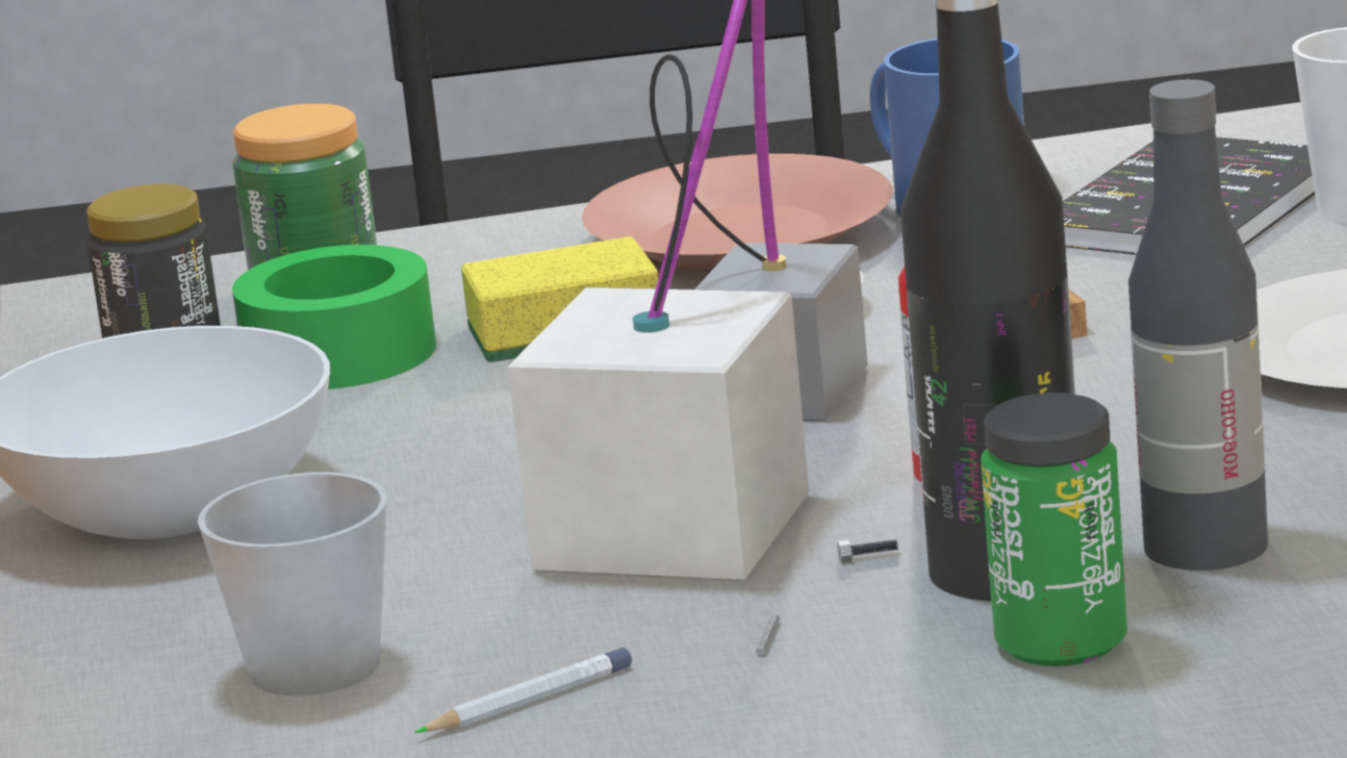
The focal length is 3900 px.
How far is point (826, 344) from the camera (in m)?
2.089
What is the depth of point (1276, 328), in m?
2.139
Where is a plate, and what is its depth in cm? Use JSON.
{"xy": [732, 196], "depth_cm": 245.0}
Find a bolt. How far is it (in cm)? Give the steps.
Pixel: (864, 548)
Opposite edges: (838, 552), (896, 544)
Apparent size = √((896 − 838)² + (552 − 544)²) = 59 px
Actual size ≈ 2.9 cm
Depth = focal length × actual size ÷ apparent size = 3900 × 2.9 ÷ 59 = 191.7 cm
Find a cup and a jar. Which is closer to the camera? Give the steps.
Cup: pixel (302, 577), depth ≈ 179.7 cm
Jar: pixel (301, 181), depth ≈ 231.1 cm
Compare the depths: 179.7 < 231.1
Closer to the camera: cup
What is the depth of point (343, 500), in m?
1.865
